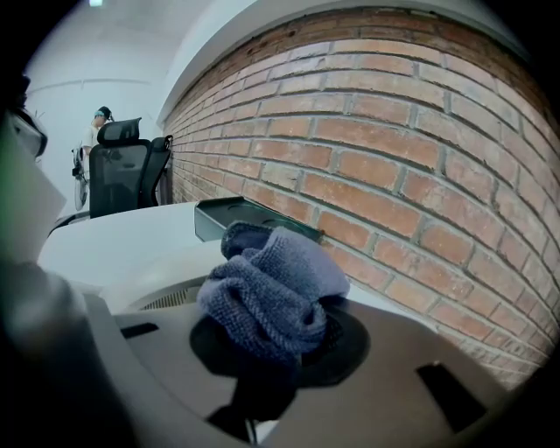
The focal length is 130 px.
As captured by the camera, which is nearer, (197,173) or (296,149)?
(296,149)

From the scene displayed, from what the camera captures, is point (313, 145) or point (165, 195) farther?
point (165, 195)

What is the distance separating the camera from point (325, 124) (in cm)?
22.0

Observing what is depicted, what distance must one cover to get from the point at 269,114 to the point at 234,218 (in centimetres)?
28.4

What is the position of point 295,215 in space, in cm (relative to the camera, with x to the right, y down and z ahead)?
(2.8, -1.9, 30.3)

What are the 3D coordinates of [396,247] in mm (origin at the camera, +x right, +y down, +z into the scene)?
(199, 41, 189)

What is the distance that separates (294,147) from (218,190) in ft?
1.179

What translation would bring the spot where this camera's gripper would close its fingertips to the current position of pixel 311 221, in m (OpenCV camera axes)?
(0.067, -0.057, 0.175)

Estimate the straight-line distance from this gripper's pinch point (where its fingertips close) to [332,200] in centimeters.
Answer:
19.9

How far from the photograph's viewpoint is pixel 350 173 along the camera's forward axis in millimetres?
216

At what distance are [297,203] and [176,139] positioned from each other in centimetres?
131.4

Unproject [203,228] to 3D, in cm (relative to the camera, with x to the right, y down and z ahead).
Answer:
(-16.3, 1.0, 24.8)

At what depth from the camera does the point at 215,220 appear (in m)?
0.225

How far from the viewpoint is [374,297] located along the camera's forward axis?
0.219m

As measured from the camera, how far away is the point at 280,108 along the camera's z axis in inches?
10.51

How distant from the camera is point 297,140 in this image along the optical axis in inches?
10.27

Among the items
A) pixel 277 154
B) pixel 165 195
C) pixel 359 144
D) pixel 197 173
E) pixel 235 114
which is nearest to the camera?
pixel 359 144

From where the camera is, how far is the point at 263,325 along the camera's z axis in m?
0.062

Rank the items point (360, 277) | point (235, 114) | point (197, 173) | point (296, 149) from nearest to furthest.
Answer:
1. point (360, 277)
2. point (296, 149)
3. point (235, 114)
4. point (197, 173)

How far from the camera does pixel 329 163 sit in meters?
0.234

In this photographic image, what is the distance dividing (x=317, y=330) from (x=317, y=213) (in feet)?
0.747

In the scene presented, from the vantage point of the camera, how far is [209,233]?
0.238m

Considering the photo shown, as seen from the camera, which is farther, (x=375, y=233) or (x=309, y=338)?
(x=375, y=233)

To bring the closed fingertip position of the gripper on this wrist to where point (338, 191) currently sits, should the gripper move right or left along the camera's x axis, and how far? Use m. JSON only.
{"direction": "right", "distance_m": 0.111}

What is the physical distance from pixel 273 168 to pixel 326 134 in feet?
0.480

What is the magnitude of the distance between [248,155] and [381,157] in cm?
33.4

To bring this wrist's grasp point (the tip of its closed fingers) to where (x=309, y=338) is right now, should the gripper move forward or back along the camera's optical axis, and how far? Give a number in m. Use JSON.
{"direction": "back", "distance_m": 0.044}
